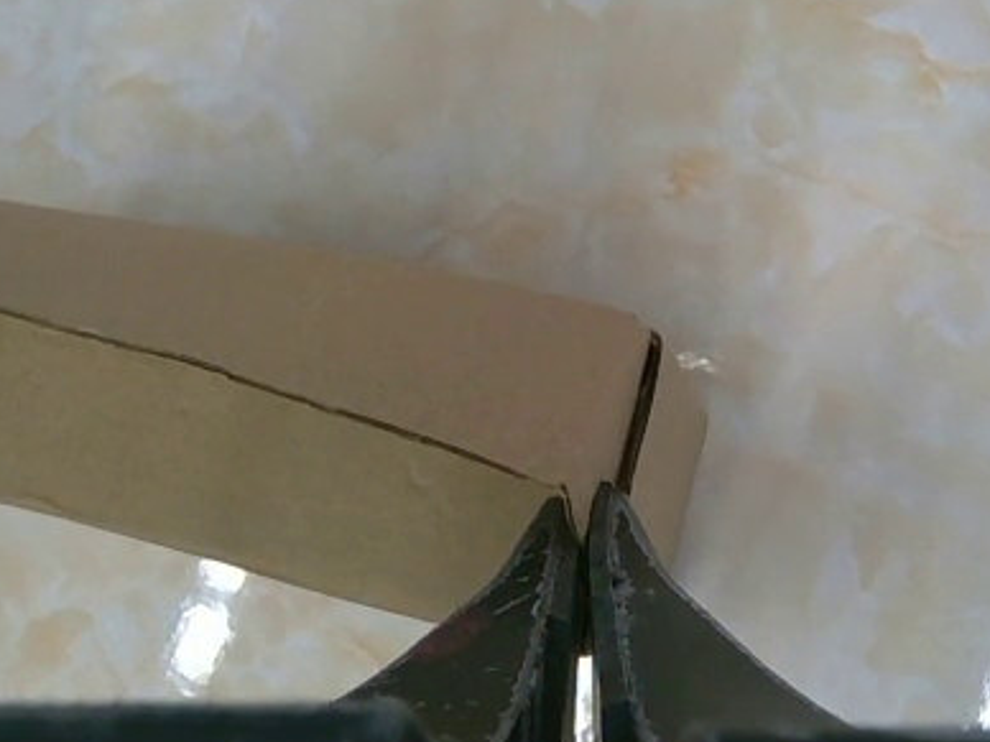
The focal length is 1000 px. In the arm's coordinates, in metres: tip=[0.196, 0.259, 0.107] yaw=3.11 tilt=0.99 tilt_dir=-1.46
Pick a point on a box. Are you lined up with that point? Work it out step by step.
Box: at (269, 467)
Where the gripper would land if it went straight down: (667, 505)
Error right in the picture ≈ -0.057 m
Error up in the picture ≈ 0.007 m
Picture right, in the arm's axes = (cos(yaw), sin(yaw)) = (cos(3.11), sin(3.11)) = (-1.000, 0.032)
Picture up, in the arm's axes = (-sin(yaw), cos(yaw)) = (-0.032, -1.000)
Move = error right * picture right + error up * picture up = -0.057 * (-1.000, 0.032) + 0.007 * (-0.032, -1.000) = (0.057, -0.009) m
Target = tip + move = (0.196, 0.259) + (0.057, -0.009) = (0.253, 0.250) m
Length of the move = sqrt(0.057^2 + (-0.009)^2) = 0.058 m
Lined up (within 0.02 m)? 0.058 >= 0.02, so no
